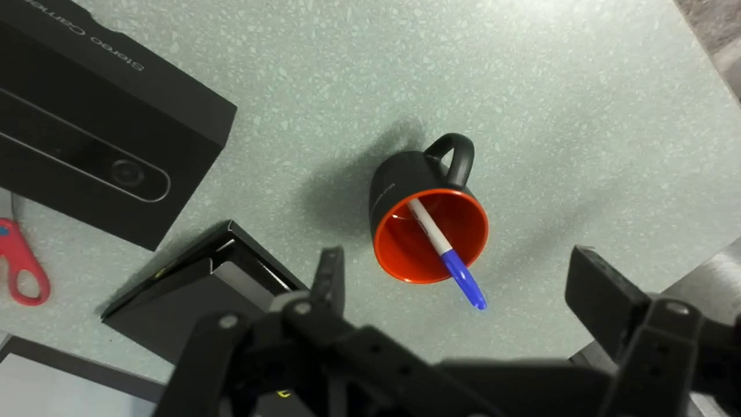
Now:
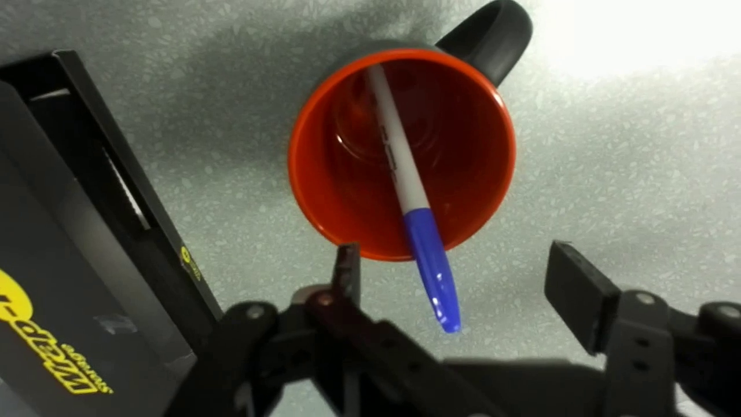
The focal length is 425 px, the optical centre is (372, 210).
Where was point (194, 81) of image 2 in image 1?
[297, 211]
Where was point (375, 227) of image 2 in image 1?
[427, 263]
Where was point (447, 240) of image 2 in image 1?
[467, 260]
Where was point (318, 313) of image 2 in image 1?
on the gripper
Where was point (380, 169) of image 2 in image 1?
[416, 220]
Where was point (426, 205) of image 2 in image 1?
[450, 247]
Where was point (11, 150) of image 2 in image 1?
[238, 289]
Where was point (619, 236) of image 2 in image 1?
[582, 199]
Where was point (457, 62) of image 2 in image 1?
[441, 190]
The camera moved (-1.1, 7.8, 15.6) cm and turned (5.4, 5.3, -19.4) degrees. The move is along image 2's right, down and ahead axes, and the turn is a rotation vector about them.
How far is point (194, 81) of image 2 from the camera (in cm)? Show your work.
Match in image 1: (297, 211)
Lens distortion: small
Corrected for the turn = (297, 211) rotated by (-5.4, -5.3, 19.4) degrees = (253, 219)
Parallax in y = 219 - 81 = 138 px
Pixels from centre = 219 - 210 = 9 px
Depth = (focal length * move down - pixels from centre * move ahead) / parallax = (425 * 7.8 - 9 * 15.6) / 138 = (3315 - 140.4) / 138 = 3174.6 / 138 = 23.0 cm
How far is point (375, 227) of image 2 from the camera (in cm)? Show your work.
Match in image 1: (427, 263)
Lens distortion: small
Corrected for the turn = (427, 263) rotated by (-5.4, -5.3, 19.4) degrees = (361, 312)
Parallax in y = 312 - 227 = 85 px
Pixels from centre = 312 - 210 = 102 px
Depth = (focal length * move down - pixels from centre * move ahead) / parallax = (425 * 7.8 - 102 * 15.6) / 85 = (3315 - 1591.2) / 85 = 1723.8 / 85 = 20.3 cm
